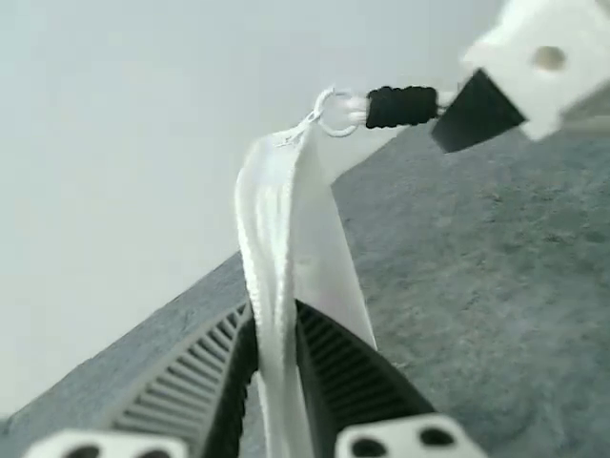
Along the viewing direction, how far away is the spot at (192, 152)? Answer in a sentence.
That's 51.1 cm.
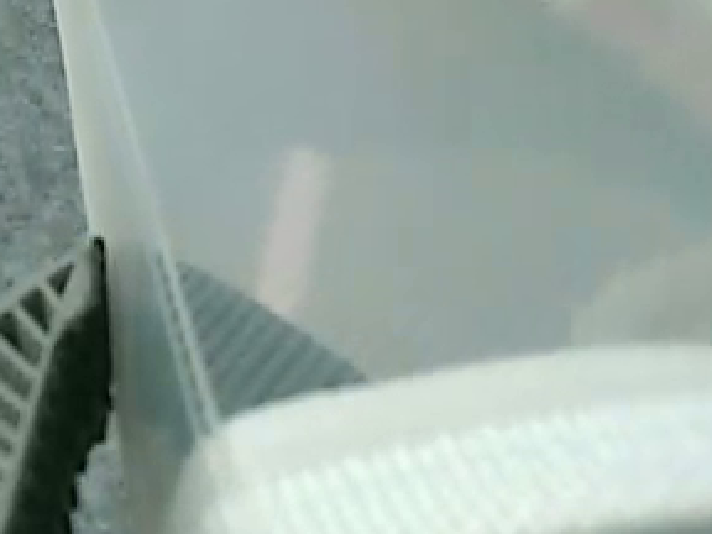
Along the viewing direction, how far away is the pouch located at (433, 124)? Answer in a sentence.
That's 26.6 cm.
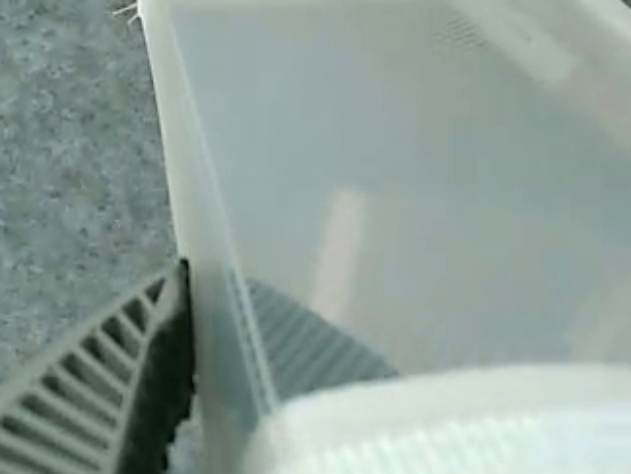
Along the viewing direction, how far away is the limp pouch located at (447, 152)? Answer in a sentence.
That's 19.7 cm.
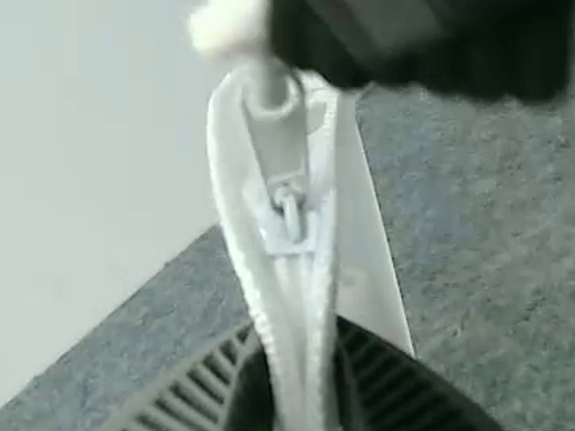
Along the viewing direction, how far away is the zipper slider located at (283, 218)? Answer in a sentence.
That's 13.7 cm.
